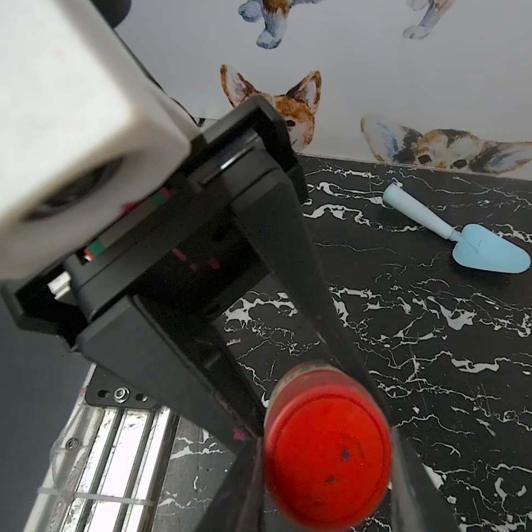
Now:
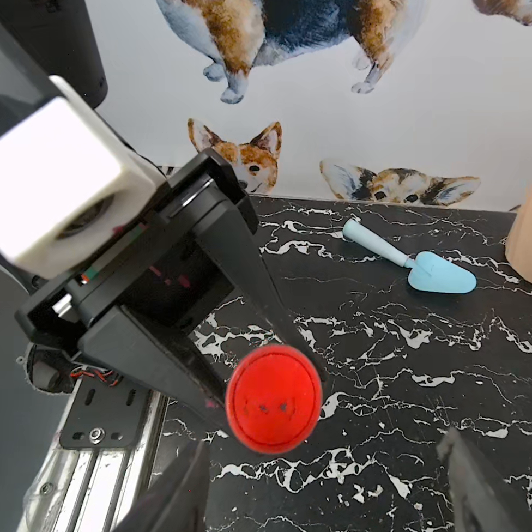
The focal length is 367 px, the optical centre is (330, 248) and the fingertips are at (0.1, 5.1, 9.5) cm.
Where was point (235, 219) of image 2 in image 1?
[286, 196]
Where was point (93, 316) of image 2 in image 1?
[96, 308]
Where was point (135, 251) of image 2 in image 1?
[156, 225]
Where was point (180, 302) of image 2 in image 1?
[207, 287]
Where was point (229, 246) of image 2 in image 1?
[274, 227]
